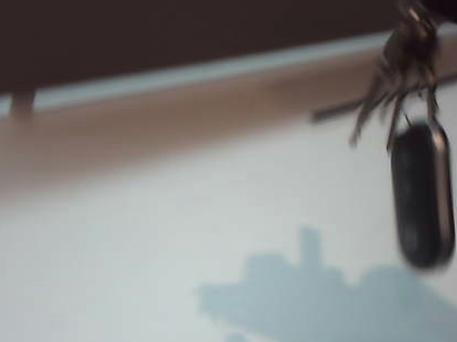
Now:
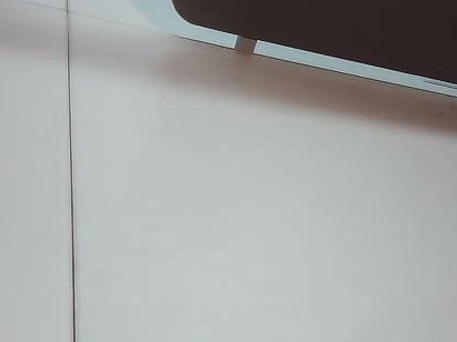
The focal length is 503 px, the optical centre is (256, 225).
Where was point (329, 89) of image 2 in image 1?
[130, 129]
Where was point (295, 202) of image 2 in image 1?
[123, 329]
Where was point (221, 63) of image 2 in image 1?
[0, 150]
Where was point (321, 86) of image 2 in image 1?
[121, 129]
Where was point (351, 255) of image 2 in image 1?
out of view
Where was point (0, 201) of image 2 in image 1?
out of view
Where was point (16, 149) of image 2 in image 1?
out of view
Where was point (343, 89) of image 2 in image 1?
[144, 122]
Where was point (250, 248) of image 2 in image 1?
out of view
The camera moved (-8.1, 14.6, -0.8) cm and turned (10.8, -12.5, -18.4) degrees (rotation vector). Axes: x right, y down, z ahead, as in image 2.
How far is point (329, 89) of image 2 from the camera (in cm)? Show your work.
Same point in image 1: (130, 129)
Lens distortion: small
Corrected for the turn = (130, 129) rotated by (-10.8, 12.5, 18.4) degrees = (262, 209)
Shift in y = 209 - 89 = 120 px
Pixels from centre = 209 - 225 = -16 px
Depth = (focal length * move down - pixels from centre * move ahead) / shift = (503 * 14.6 - (-16) * (-0.8)) / 120 = (7343.8 - 12.8) / 120 = 7331 / 120 = 61.1 cm
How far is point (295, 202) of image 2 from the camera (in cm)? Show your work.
Same point in image 1: (123, 329)
Lens distortion: small
Corrected for the turn = (123, 329) rotated by (-10.8, 12.5, 18.4) degrees = (189, 394)
Shift in y = 394 - 202 = 192 px
Pixels from centre = 394 - 225 = 169 px
Depth = (focal length * move down - pixels from centre * move ahead) / shift = (503 * 14.6 - 169 * (-0.8)) / 192 = (7343.8 - (-135.2)) / 192 = 7479 / 192 = 39.0 cm
